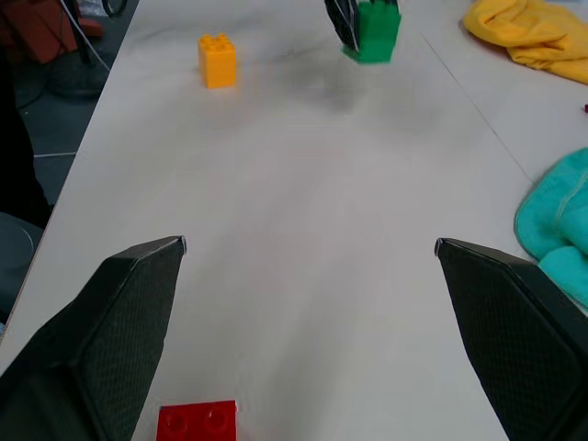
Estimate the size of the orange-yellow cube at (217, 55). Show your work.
True size ≈ 4.6 cm
Endpoints: (216, 37), (219, 86)
Size in the image = √((219 - 216)² + (86 - 37)²) = 49 px
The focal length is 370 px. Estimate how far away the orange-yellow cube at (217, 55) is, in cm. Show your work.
Distance = focal length × true size / size in the image = 370 × 4.6 / 49 = 34.7 cm
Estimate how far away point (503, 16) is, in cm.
53.1
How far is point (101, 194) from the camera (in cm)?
25.8
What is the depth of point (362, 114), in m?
0.363
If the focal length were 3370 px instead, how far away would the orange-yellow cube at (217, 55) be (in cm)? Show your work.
Distance = focal length × true size / size in the image = 3370 × 4.6 / 49 = 316.4 cm
